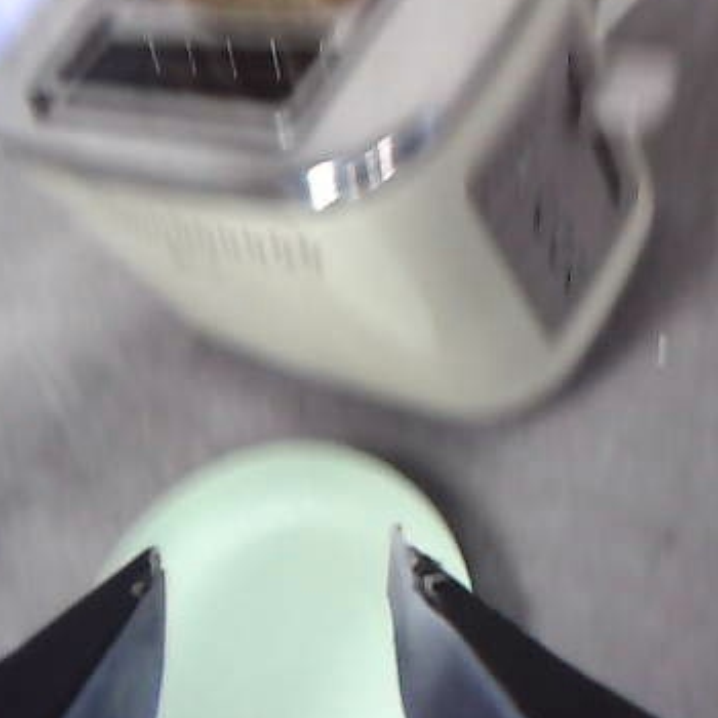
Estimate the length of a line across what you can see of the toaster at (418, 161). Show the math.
Actual span ≈ 27.5 cm
Opposite edges: (17, 161), (645, 161)
Span in pixels = 645 − 17 = 628 px
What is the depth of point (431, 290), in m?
0.33
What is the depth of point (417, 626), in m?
0.11
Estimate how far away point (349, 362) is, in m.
0.43
